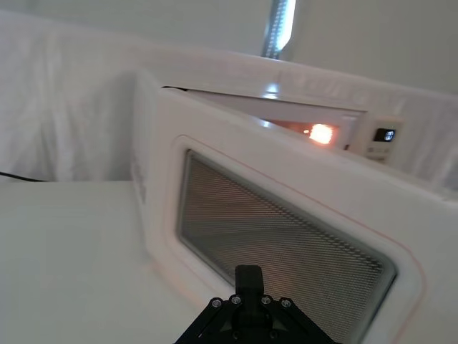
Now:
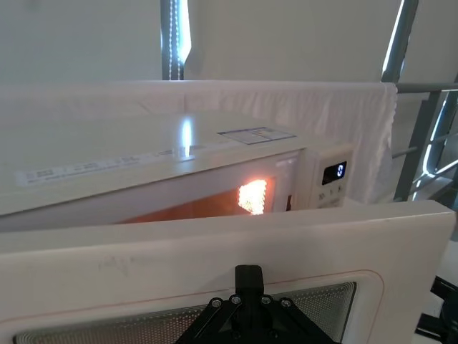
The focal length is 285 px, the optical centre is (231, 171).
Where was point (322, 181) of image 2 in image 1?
[373, 138]
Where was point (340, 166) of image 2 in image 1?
[391, 132]
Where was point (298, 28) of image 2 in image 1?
[389, 34]
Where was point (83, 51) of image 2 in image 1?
[209, 29]
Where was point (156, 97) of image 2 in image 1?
[259, 68]
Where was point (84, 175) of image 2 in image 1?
[230, 90]
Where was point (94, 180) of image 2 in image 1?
[237, 92]
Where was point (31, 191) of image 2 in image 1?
[209, 88]
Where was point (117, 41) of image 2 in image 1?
[234, 25]
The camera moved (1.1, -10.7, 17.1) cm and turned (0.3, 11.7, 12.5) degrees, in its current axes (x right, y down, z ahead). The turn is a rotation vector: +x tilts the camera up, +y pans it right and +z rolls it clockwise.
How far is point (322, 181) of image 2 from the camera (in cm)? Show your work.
Match in image 1: (373, 138)
Lens distortion: small
Corrected for the turn = (373, 138) rotated by (-0.3, -11.7, -12.5) degrees = (297, 120)
Shift in y = 120 - 181 = -61 px
Pixels from centre = 120 - 171 = -51 px
Depth = (focal length * move down - pixels from centre * move ahead) / shift = (285 * (-10.7) - (-51) * 17.1) / (-61) = (-3049.5 - (-872.1)) / (-61) = -2177.4 / (-61) = 35.7 cm
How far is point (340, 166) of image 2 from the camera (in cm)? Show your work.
Match in image 1: (391, 132)
Lens distortion: small
Corrected for the turn = (391, 132) rotated by (-0.3, -11.7, -12.5) degrees = (311, 112)
Shift in y = 112 - 166 = -54 px
Pixels from centre = 112 - 171 = -59 px
Depth = (focal length * move down - pixels from centre * move ahead) / shift = (285 * (-10.7) - (-59) * 17.1) / (-54) = (-3049.5 - (-1008.9)) / (-54) = -2040.6 / (-54) = 37.8 cm
